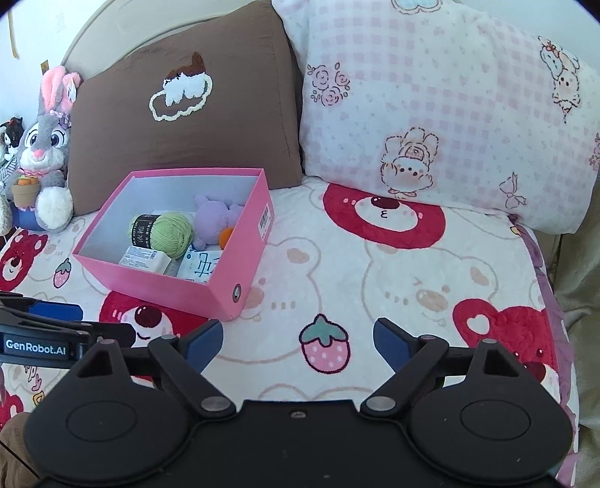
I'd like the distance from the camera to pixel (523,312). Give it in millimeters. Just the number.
312
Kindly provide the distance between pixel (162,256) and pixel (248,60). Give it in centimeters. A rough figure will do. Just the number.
35
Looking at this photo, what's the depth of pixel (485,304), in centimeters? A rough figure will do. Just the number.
34
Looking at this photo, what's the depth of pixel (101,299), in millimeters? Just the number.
416
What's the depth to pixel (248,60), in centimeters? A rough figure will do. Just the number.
37
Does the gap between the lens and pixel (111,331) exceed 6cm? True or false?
true
